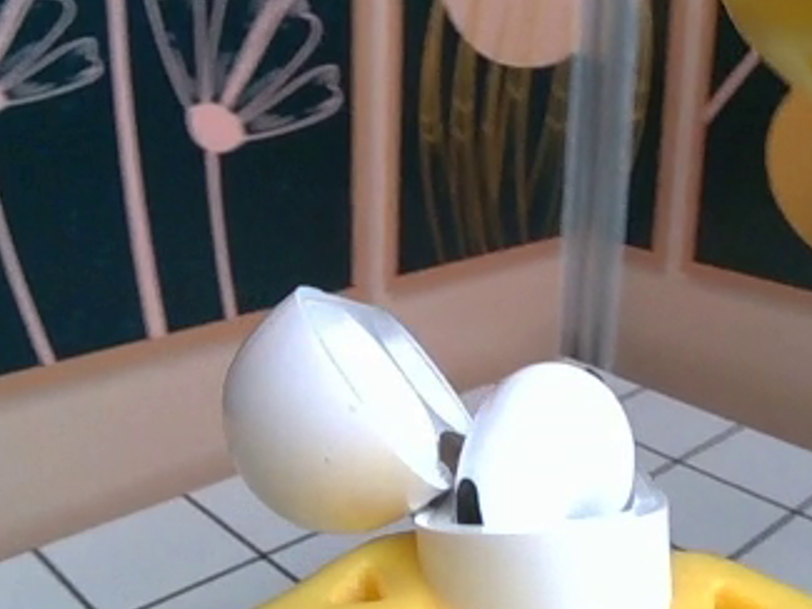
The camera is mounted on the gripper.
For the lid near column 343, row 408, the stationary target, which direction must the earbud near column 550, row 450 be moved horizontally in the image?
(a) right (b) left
(b)
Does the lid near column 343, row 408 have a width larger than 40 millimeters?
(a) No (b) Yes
(a)
